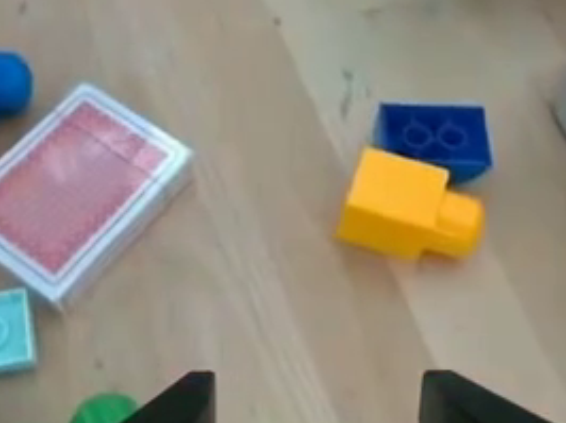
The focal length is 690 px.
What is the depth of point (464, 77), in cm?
34.8
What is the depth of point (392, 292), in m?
0.298
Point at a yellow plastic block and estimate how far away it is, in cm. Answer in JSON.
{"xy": [411, 205], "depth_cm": 28.0}
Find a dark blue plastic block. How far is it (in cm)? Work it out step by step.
Location: (437, 132)
Edge pixels: (373, 141), (490, 145)
Size in the image = √((490 - 373)² + (145 - 141)²) = 117 px
Real size ≈ 5.3 cm
Depth = focal length × real size / size in the image = 690 × 5.3 / 117 = 31.3 cm
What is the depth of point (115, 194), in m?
0.296
